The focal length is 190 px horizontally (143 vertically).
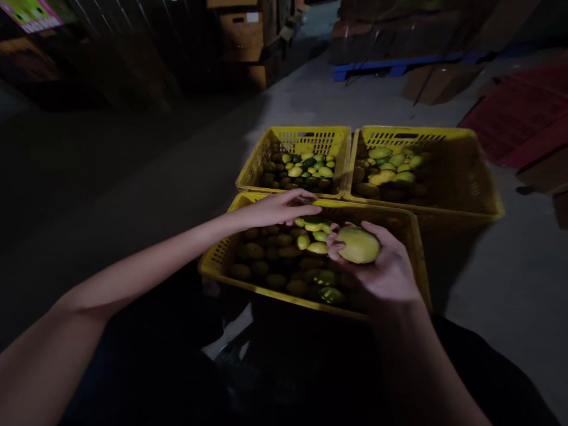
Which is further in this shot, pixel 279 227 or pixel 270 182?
pixel 270 182

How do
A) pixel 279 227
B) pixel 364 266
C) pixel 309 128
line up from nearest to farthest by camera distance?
pixel 364 266
pixel 279 227
pixel 309 128

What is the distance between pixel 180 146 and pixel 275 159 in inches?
39.46

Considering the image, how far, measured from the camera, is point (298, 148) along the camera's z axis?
37.34 inches

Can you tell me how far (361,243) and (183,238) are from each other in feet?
0.716

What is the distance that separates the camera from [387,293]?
0.217m

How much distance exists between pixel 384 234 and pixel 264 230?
0.463 m

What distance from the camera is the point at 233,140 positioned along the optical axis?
1.450 metres

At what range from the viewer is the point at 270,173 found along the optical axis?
0.915 metres

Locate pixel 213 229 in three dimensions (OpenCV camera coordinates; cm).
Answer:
(-8.5, 2.7, 21.6)

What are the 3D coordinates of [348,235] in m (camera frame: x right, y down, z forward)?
(0.082, 0.040, 0.269)

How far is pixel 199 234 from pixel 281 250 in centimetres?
46.6

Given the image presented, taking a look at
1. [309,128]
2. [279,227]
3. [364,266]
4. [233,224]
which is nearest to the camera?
[233,224]

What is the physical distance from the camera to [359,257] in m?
0.253

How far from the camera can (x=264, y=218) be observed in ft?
0.766

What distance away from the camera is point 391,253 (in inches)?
9.69

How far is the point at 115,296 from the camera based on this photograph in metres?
0.167

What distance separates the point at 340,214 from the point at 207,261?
0.437 m

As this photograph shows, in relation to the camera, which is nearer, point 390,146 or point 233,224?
point 233,224

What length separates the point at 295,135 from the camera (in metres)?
0.897

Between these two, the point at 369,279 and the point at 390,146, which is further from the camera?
the point at 390,146

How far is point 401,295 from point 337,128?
0.861m

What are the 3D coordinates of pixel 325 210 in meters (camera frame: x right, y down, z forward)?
(0.127, -0.010, 0.626)
